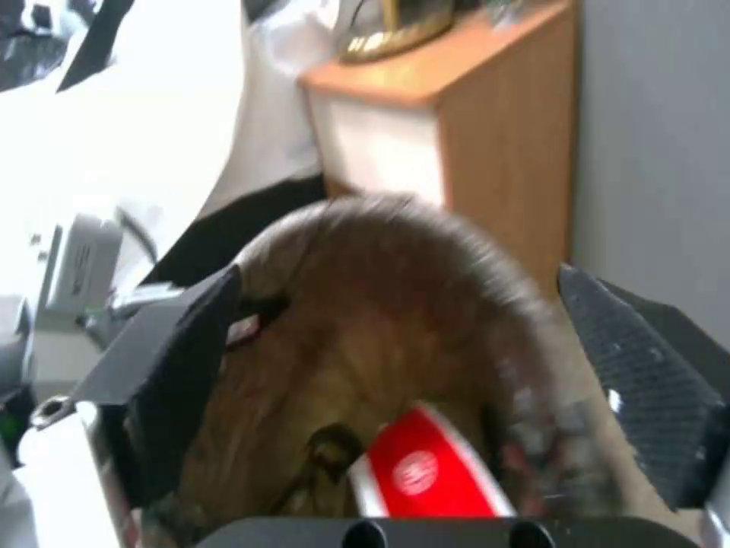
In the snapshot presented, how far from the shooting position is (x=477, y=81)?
49.0cm

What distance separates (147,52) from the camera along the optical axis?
597mm

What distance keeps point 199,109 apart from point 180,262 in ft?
0.717

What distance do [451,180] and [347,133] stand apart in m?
0.235

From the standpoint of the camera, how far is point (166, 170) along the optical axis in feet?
1.984

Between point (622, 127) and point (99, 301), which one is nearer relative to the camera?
point (99, 301)

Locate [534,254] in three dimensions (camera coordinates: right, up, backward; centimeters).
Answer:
(31.1, 2.4, -67.6)

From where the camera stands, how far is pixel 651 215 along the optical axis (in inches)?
23.99

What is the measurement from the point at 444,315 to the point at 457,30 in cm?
47.7

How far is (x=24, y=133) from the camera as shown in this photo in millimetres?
556

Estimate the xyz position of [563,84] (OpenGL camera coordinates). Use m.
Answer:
(0.321, 0.229, -0.595)

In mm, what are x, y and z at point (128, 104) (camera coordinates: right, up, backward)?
(-383, 203, -592)

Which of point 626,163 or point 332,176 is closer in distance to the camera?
point 626,163

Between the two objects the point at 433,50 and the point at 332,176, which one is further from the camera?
the point at 332,176

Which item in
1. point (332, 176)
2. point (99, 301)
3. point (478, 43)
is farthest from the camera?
point (332, 176)

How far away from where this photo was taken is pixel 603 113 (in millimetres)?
610

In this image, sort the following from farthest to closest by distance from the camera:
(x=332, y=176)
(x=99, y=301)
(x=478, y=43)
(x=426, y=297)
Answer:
(x=332, y=176) → (x=478, y=43) → (x=426, y=297) → (x=99, y=301)

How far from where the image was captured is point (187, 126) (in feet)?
1.993

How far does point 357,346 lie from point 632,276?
2.037 ft

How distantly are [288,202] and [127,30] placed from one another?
358mm

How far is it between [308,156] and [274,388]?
0.560 metres

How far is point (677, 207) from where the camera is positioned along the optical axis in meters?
0.571

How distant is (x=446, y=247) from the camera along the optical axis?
25.3 centimetres
